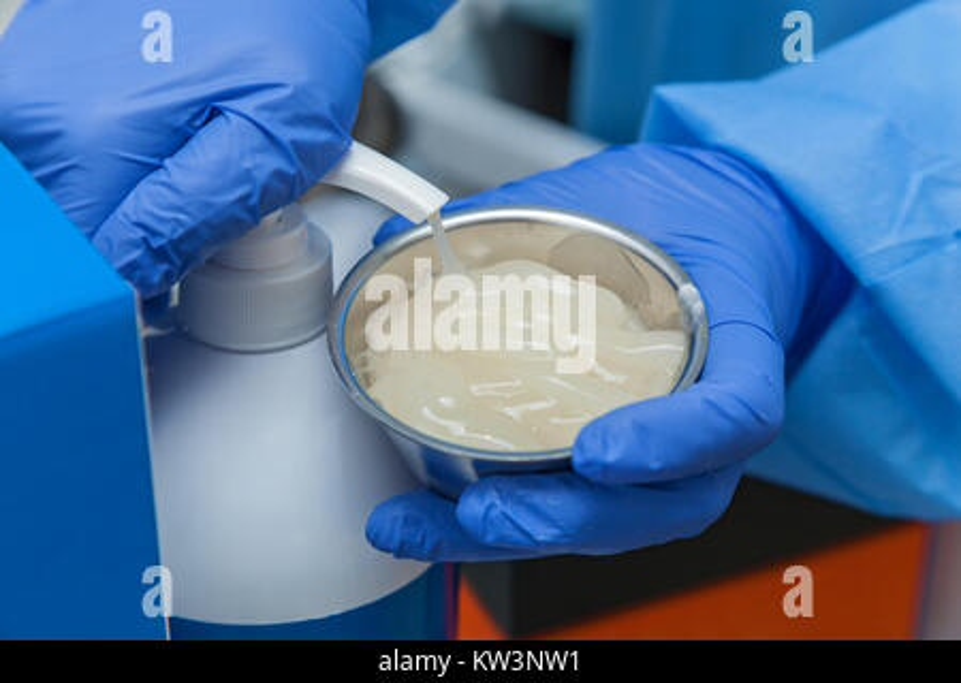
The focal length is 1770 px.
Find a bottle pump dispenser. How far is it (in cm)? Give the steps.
Pixel: (280, 442)
Edges: (276, 212), (285, 634)
Apparent size = sqrt((285 - 276)**2 + (634 - 212)**2) = 422 px
True size ~ 11.8 cm
Distance = focal length * true size / apparent size = 1770 * 11.8 / 422 = 49.5 cm
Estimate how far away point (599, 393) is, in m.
0.488
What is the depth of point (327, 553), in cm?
49.3
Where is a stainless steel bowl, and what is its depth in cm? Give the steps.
Pixel: (515, 242)
Edges: (344, 383), (665, 255)
Apparent size = sqrt((665 - 344)**2 + (383 - 255)**2) = 346 px
True size ~ 9.9 cm
Distance = focal length * true size / apparent size = 1770 * 9.9 / 346 = 50.6 cm
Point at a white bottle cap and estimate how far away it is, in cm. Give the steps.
Pixel: (261, 287)
Edges: (188, 334), (329, 244)
Apparent size = sqrt((329 - 188)**2 + (334 - 244)**2) = 167 px
True size ~ 4.7 cm
Distance = focal length * true size / apparent size = 1770 * 4.7 / 167 = 49.8 cm
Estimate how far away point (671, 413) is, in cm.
46.9
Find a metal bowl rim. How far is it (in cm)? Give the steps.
Pixel: (507, 216)
Edges: (327, 344), (690, 280)
Apparent size = sqrt((690 - 327)**2 + (344 - 280)**2) = 369 px
True size ~ 10.4 cm
Distance = focal length * true size / apparent size = 1770 * 10.4 / 369 = 49.9 cm
